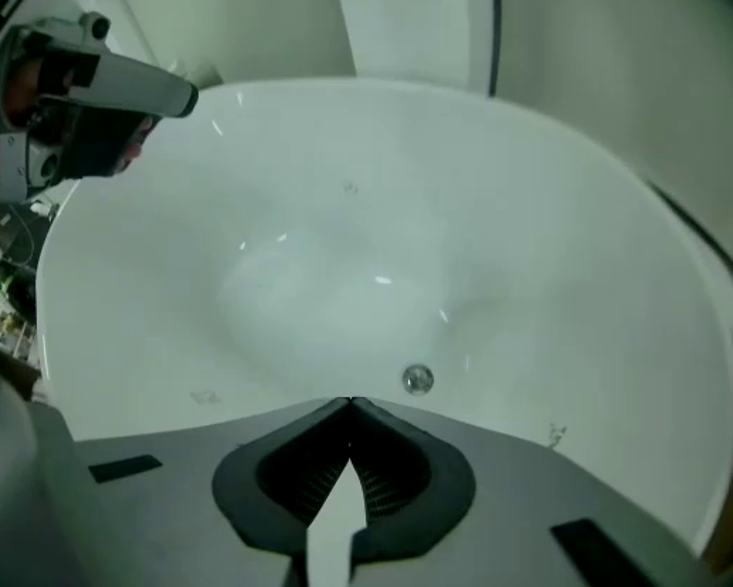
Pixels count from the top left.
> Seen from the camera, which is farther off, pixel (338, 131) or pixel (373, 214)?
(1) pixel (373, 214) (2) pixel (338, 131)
(1)
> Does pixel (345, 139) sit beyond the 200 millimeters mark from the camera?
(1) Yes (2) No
(1)
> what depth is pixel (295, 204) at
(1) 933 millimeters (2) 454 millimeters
(2)
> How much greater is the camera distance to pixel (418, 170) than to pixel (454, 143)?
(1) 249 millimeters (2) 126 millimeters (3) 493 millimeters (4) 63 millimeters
(4)
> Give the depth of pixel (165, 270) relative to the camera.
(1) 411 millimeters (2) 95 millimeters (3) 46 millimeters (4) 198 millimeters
(1)
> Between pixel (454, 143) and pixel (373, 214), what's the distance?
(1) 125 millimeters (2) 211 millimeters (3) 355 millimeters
(2)
